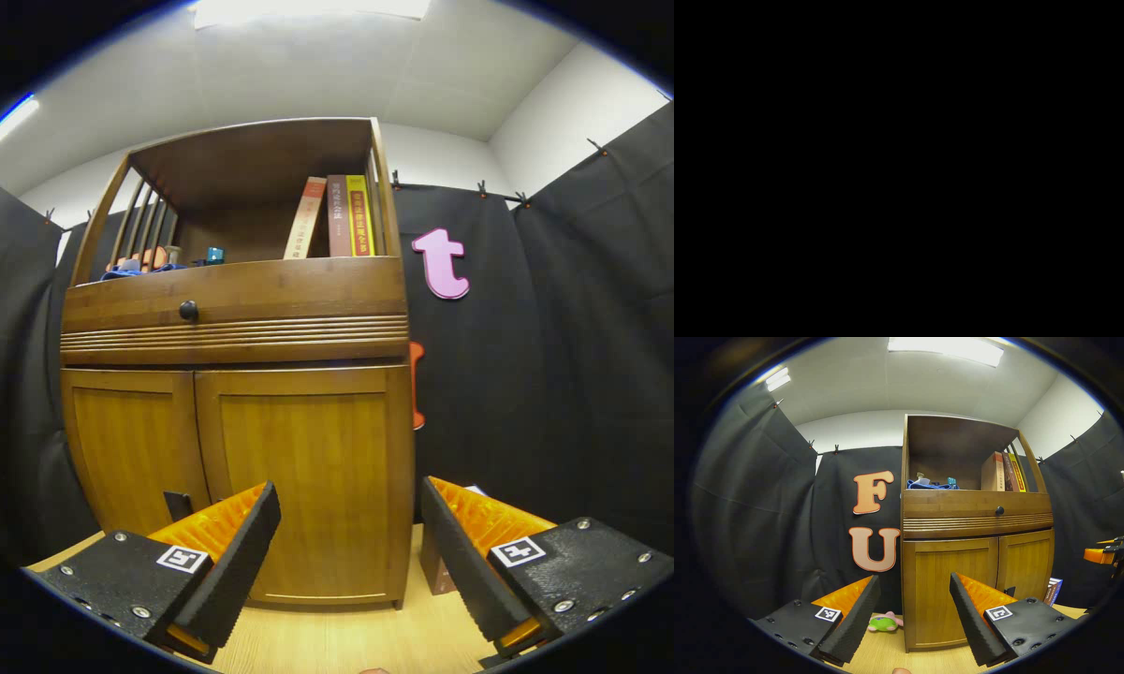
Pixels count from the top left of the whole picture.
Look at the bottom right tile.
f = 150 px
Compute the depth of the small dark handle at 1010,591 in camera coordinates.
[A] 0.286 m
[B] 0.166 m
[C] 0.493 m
A
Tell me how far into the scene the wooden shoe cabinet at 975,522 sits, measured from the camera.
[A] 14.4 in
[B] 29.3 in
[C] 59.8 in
A
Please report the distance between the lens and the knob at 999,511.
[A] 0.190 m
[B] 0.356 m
B
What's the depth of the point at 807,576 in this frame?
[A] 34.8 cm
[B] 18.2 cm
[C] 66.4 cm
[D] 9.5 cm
C
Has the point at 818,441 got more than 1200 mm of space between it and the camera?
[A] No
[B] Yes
B
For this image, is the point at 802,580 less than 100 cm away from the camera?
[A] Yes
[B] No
A
